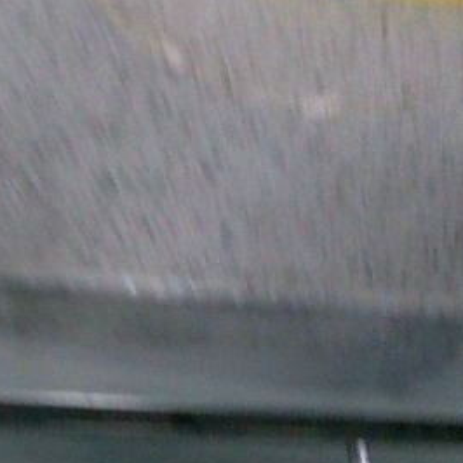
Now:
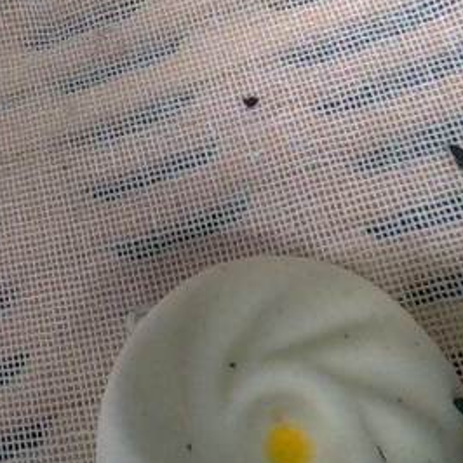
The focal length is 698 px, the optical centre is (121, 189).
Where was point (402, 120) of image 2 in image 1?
out of view
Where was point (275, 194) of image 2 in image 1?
out of view
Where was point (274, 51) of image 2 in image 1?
out of view
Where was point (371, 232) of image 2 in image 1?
out of view
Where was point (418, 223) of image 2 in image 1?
out of view
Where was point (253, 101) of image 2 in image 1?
out of view
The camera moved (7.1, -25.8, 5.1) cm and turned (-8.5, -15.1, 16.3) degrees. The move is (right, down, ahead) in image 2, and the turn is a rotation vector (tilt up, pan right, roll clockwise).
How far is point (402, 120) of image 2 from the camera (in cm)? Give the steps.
Match in image 1: out of view, so can't triangulate
Estimated depth ≈ 13.4 cm
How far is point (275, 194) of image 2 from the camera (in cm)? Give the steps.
Match in image 1: out of view, so can't triangulate
Estimated depth ≈ 13.6 cm
